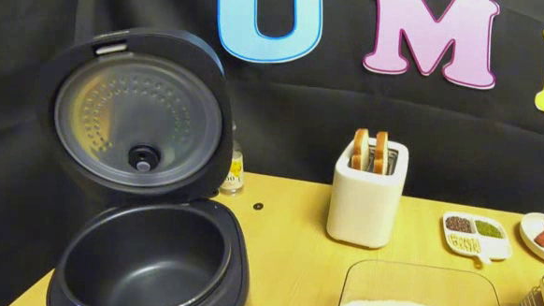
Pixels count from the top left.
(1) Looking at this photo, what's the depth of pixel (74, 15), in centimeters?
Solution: around 74.5 centimeters
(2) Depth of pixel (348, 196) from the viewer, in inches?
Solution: around 19.1 inches
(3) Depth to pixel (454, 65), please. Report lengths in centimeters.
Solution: around 61.5 centimeters
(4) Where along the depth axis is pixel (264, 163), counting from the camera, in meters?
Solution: around 0.844 meters
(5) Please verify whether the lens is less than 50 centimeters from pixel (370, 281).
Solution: yep
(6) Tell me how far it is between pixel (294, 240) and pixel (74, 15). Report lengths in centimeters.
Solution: around 104.7 centimeters
